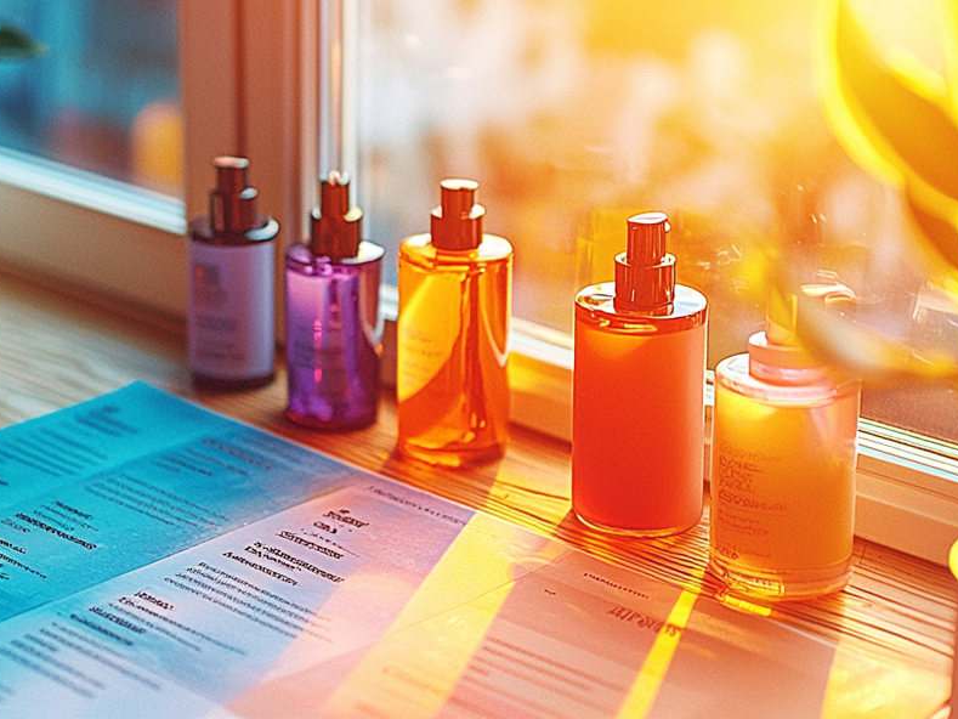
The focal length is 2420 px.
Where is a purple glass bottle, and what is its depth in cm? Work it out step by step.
Location: (333, 320)
Endpoints: (333, 428), (335, 174)
Apparent size = √((335 − 333)² + (428 − 174)²) = 254 px
True size ≈ 10.9 cm
Distance from the camera = focal length × true size / apparent size = 2420 × 10.9 / 254 = 103.9 cm
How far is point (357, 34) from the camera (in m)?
1.094
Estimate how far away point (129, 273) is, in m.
1.231
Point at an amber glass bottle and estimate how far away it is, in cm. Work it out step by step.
Location: (454, 334)
Endpoints: (452, 465), (459, 181)
Apparent size = √((459 − 452)² + (465 − 181)²) = 284 px
True size ≈ 11.6 cm
Distance from the camera = focal length × true size / apparent size = 2420 × 11.6 / 284 = 98.8 cm
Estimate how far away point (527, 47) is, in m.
1.036
